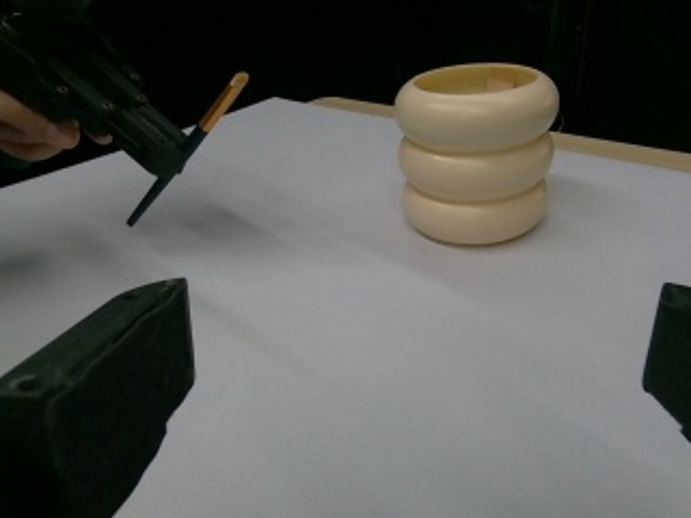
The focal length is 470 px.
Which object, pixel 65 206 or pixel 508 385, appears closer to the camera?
pixel 508 385

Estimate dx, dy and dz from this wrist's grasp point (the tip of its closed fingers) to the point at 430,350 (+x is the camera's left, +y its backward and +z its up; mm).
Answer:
(-29, -128, -39)

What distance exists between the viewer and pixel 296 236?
355 millimetres

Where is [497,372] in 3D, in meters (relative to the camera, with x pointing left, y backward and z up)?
(-0.073, -0.221, -0.055)

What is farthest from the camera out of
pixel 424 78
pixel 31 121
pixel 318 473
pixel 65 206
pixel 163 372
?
pixel 65 206

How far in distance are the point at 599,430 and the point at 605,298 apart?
0.290ft

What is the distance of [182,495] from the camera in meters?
0.194

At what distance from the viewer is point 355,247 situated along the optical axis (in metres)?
0.332

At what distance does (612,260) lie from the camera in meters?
0.278

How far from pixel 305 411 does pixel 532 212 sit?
0.621ft

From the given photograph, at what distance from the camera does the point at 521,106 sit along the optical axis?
0.848 feet

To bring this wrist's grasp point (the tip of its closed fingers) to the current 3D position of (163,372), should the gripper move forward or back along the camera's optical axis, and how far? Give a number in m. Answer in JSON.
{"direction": "back", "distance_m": 0.034}

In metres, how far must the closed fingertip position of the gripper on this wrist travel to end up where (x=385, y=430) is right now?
0.114

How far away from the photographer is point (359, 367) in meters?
0.237

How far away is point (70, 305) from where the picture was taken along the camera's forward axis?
321 mm

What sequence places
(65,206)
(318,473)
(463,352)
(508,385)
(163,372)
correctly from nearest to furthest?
(163,372), (318,473), (508,385), (463,352), (65,206)

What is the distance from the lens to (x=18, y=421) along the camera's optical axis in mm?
56

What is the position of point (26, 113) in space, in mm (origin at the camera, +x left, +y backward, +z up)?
(179, -272, 82)

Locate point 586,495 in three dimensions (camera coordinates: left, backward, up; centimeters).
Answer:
(-8.9, -16.8, -8.8)

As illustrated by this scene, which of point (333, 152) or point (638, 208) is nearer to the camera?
point (638, 208)

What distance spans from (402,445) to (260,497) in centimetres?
6.1

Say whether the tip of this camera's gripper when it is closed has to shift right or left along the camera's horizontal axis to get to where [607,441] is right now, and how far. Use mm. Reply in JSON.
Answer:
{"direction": "right", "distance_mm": 92}

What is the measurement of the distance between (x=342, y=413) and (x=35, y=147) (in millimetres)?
257

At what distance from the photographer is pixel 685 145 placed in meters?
1.261

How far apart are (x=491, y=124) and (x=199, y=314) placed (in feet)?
0.677

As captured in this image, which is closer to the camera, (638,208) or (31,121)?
(31,121)

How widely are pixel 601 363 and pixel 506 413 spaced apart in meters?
0.056
